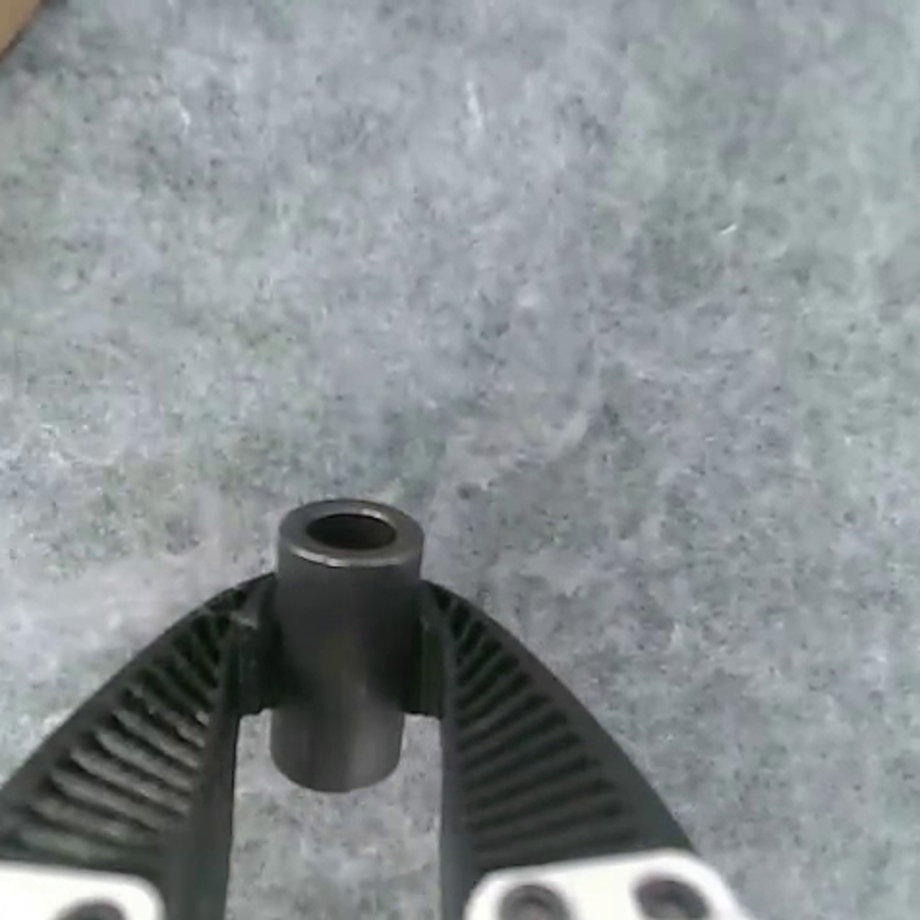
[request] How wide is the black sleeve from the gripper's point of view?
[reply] I'd say 19 millimetres.
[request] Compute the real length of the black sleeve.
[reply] close to 40 millimetres
